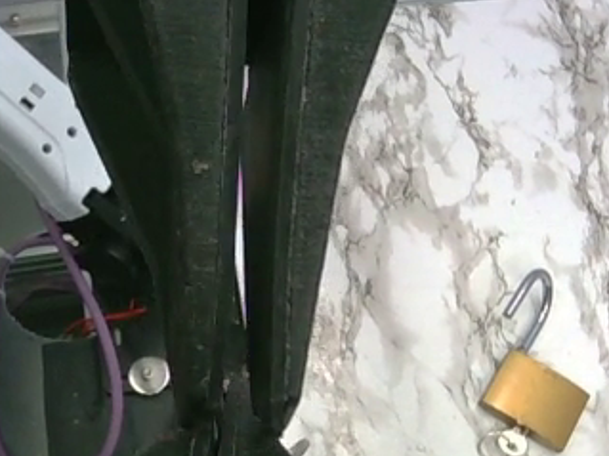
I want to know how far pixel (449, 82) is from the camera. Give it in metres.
0.700
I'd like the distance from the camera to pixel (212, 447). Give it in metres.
0.104
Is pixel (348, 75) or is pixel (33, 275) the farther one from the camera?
pixel (33, 275)
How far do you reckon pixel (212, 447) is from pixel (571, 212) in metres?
0.594
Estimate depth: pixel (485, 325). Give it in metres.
0.593
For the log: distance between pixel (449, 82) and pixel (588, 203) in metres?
0.162
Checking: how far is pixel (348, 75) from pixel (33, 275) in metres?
0.531
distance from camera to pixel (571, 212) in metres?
0.647
